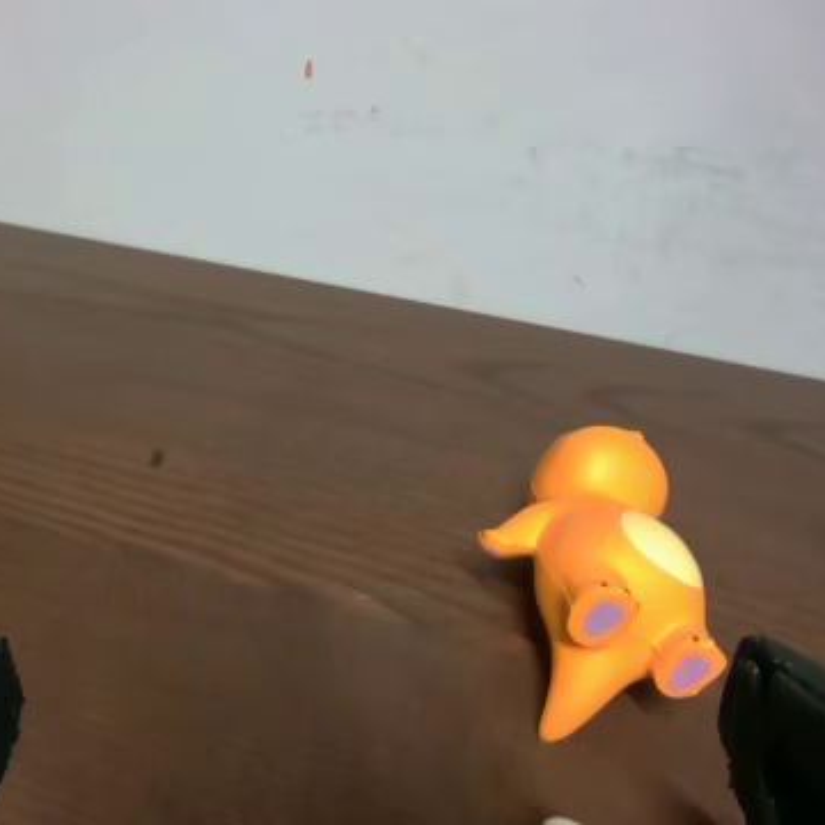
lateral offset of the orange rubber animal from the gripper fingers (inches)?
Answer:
right 3.7 inches
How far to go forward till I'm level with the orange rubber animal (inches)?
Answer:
5.6 inches
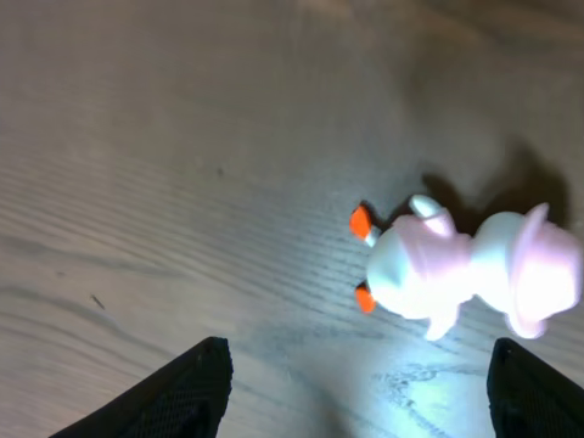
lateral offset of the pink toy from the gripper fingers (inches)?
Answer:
right 1.6 inches
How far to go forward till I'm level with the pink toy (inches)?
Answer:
3.6 inches
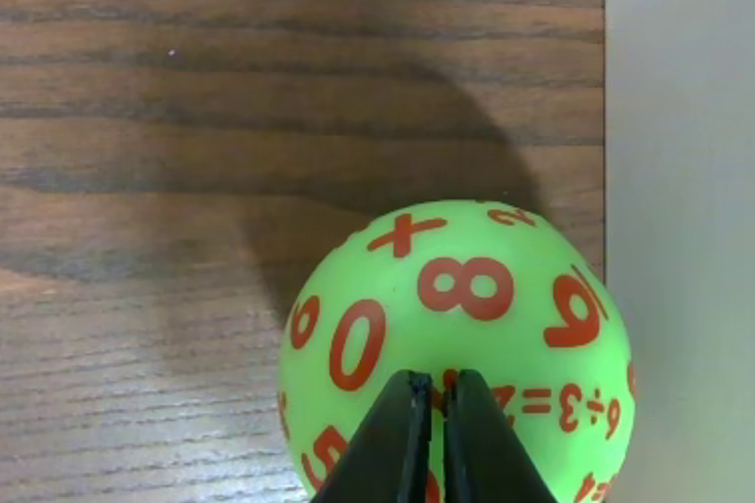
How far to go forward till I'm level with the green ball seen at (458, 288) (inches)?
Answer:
0.5 inches
